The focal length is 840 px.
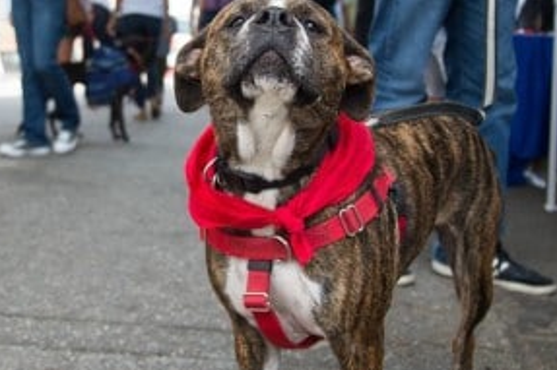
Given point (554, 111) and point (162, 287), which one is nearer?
point (162, 287)

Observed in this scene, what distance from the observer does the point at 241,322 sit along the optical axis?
200cm

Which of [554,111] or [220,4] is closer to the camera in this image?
[554,111]

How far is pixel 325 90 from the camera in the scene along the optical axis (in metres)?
1.93

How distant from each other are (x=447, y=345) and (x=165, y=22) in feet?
26.3

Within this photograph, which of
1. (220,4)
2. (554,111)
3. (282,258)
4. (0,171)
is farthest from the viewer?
(220,4)

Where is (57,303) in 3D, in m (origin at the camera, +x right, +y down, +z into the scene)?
(-0.86, 0.46, 3.23)

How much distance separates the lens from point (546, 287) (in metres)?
3.68

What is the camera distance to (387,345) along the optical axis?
301 centimetres

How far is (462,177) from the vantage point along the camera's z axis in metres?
2.63

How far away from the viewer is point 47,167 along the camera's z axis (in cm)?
621

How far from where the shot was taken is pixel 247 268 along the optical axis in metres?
1.87

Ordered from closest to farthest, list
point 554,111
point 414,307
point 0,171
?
point 414,307 < point 554,111 < point 0,171

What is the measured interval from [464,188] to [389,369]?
643 mm

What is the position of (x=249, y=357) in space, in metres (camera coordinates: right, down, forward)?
(-0.07, 0.40, 2.00)

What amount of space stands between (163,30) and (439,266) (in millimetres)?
6932

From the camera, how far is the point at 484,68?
3.58 meters

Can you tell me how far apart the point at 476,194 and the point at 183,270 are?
1.53m

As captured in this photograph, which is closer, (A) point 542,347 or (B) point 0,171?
(A) point 542,347

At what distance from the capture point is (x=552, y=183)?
17.6ft

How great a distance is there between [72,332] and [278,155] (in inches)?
53.4

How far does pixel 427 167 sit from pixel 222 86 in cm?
74

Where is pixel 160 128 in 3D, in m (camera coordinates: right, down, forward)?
(-1.36, -0.64, 9.55)
